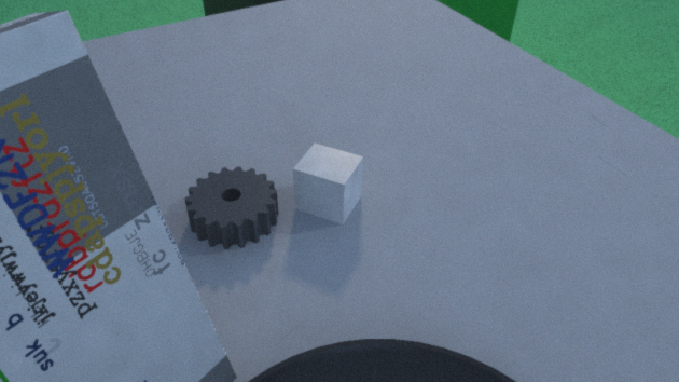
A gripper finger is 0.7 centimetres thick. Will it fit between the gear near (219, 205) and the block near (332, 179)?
yes

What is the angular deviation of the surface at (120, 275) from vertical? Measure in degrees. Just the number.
17

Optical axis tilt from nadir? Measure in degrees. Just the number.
49

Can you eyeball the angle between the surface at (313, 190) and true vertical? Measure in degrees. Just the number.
0

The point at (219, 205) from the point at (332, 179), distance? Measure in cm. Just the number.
7.2

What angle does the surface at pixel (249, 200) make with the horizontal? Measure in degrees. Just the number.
0

